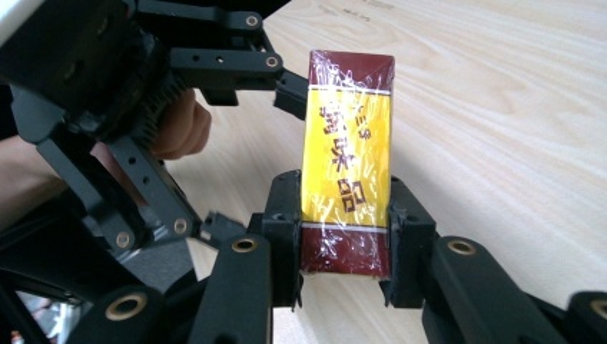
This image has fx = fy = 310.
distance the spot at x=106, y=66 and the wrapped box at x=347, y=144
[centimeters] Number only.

10.8

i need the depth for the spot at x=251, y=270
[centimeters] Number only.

6.3

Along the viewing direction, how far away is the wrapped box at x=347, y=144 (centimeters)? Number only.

9.0

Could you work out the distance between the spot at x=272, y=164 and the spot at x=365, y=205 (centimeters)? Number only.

18.0

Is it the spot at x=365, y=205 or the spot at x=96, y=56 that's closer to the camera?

spot at x=365, y=205

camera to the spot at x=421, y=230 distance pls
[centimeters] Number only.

7.5

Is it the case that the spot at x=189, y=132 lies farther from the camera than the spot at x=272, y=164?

No.

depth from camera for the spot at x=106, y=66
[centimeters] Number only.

12.9

